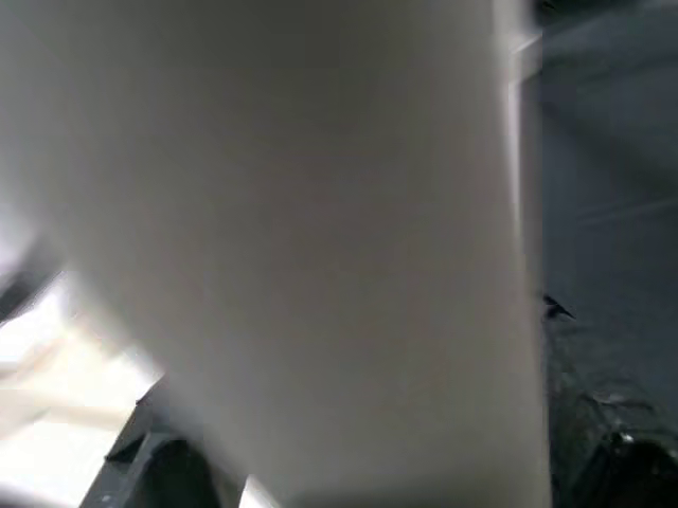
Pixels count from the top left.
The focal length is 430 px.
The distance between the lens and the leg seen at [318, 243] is 4.3 cm.
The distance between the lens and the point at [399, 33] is 3.6 cm.
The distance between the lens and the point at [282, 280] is 4.3 cm.
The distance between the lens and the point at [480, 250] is 4.4 cm.
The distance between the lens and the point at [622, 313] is 21.2 cm.
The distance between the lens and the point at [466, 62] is 4.3 cm.
